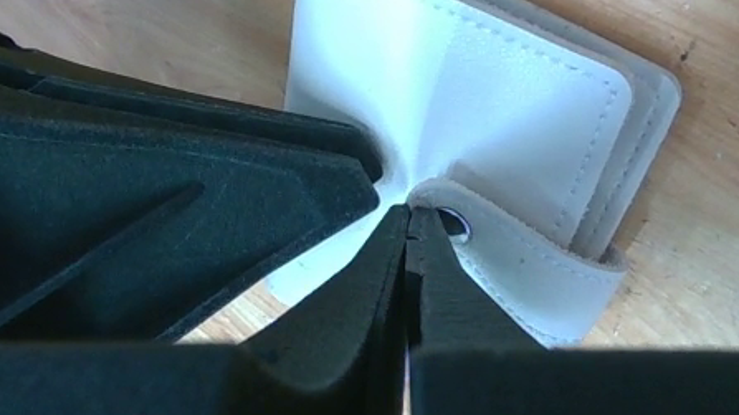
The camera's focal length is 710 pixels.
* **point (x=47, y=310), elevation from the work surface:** 68mm.
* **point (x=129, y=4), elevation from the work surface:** 0mm.
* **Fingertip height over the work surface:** 19mm.
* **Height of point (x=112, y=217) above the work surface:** 55mm.
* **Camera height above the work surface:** 121mm.
